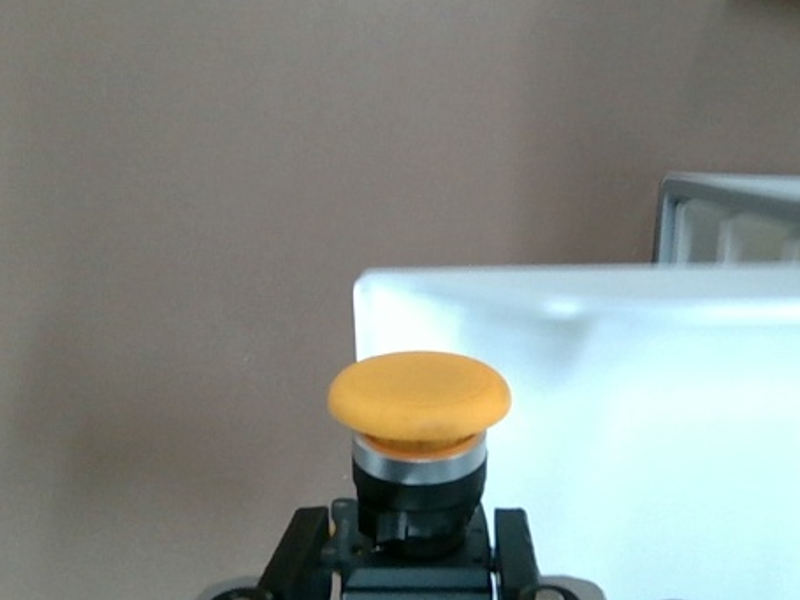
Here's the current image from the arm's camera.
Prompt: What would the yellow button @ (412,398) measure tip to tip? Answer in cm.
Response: My estimate is 4.0 cm.

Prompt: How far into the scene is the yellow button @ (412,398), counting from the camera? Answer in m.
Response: I'd estimate 0.145 m.

